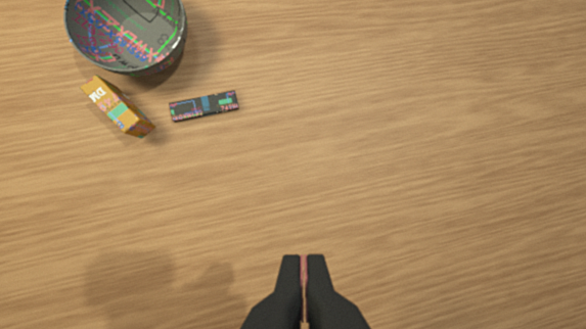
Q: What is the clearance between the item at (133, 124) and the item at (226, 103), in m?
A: 0.020
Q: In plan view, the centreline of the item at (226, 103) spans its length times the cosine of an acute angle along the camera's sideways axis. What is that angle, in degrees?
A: 14
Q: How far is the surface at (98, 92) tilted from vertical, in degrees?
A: 90
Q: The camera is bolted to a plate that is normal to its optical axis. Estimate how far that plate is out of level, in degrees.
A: 6
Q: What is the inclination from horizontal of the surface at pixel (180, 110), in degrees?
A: 0
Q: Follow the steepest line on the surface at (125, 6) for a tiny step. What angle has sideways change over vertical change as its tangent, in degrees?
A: 46
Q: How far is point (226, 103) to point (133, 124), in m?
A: 0.091
